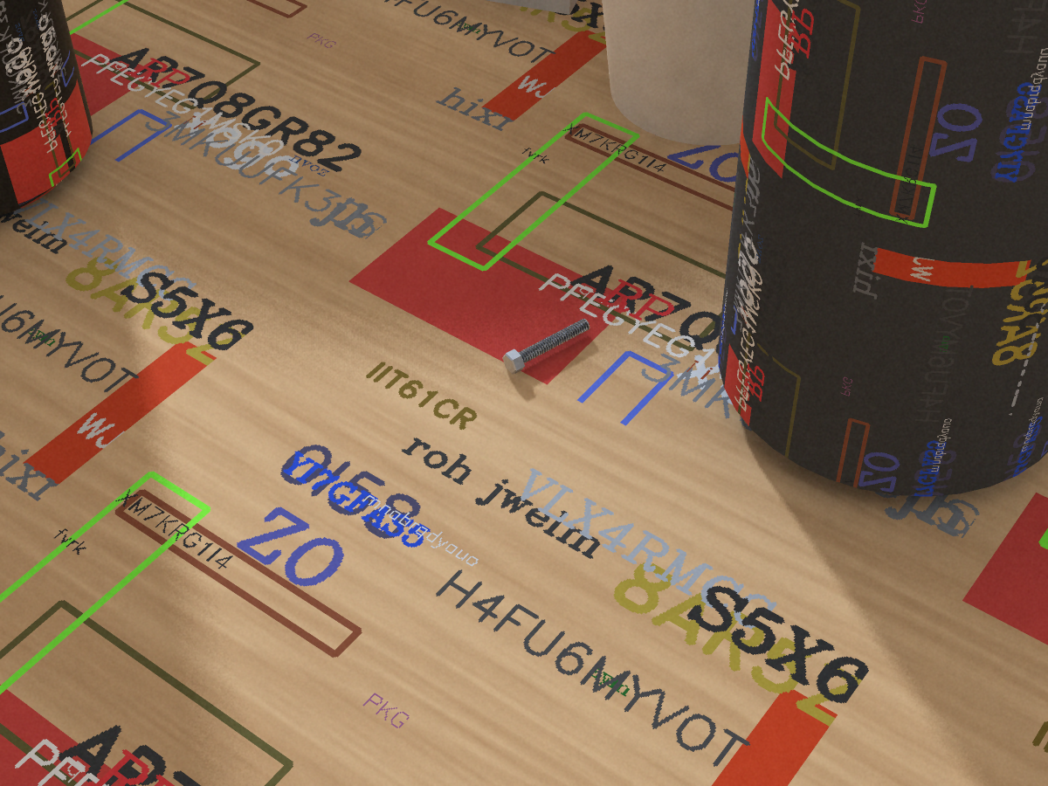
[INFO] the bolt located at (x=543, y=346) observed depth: 35.8 cm.
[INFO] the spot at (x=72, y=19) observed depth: 46.2 cm.
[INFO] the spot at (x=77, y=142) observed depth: 40.0 cm.
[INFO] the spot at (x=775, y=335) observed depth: 31.2 cm.
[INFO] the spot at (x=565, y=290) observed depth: 37.6 cm.
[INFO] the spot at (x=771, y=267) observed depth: 30.3 cm.
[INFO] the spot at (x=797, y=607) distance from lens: 31.0 cm.
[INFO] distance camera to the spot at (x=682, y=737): 29.0 cm.
